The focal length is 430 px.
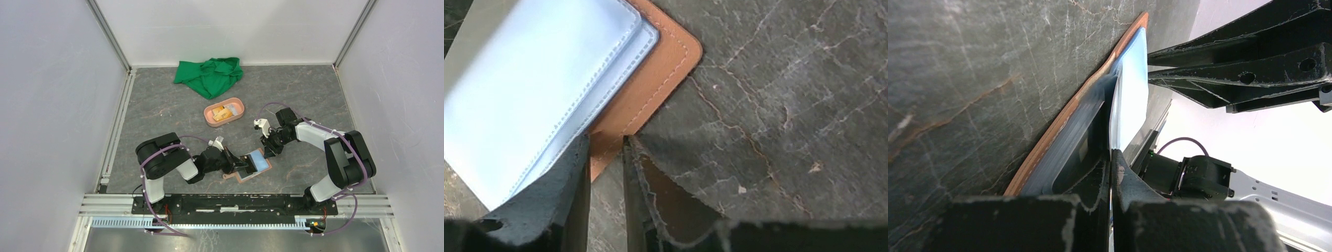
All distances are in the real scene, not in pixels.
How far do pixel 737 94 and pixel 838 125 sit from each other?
0.099 feet

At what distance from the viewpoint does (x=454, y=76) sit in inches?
6.00

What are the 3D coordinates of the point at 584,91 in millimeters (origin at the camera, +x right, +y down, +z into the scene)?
(-28, -12, 142)

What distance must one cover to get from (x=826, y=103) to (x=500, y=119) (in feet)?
0.362

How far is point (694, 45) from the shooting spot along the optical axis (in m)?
0.133

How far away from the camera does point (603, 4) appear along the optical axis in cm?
13.1

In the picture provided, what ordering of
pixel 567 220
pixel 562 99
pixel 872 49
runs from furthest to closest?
pixel 562 99 → pixel 872 49 → pixel 567 220

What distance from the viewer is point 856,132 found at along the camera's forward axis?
13.4 cm

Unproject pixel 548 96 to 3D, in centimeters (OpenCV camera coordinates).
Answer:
(-4.1, -1.0, 14.6)

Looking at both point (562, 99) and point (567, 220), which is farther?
point (562, 99)

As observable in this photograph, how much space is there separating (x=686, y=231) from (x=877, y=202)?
0.091 meters

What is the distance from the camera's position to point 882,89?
12.8cm

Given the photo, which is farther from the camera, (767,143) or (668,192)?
(767,143)

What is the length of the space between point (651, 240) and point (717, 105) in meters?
0.083

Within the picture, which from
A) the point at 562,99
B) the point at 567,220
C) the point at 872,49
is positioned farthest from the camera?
the point at 562,99

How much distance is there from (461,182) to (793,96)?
5.54 inches

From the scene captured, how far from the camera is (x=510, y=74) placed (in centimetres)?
14.7

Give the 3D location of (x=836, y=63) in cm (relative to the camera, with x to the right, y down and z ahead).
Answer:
(4.8, -1.8, 12.8)

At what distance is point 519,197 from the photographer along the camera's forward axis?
0.088 meters

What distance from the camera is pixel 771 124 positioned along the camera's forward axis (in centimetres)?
13.9

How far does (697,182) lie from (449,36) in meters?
0.103

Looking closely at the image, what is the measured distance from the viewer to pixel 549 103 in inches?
5.77

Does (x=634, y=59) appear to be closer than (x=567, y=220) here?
No
